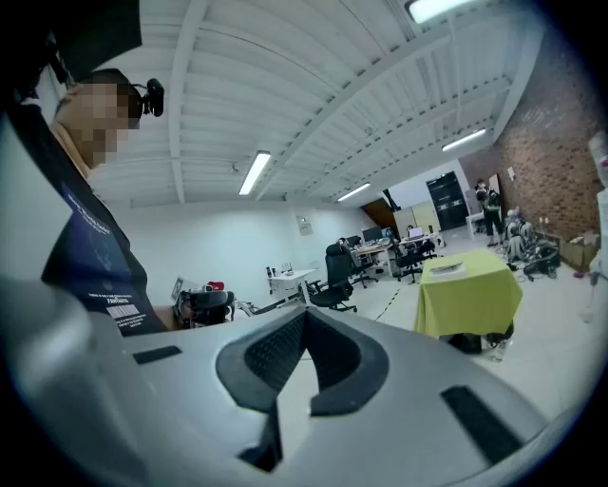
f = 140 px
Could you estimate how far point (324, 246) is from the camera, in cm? 452.3 centimeters.
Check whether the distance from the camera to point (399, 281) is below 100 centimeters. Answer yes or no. No.
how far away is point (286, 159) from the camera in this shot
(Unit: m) 2.353 meters.
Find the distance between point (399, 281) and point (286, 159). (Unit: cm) 336.1 centimeters.
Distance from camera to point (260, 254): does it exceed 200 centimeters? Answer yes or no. Yes.
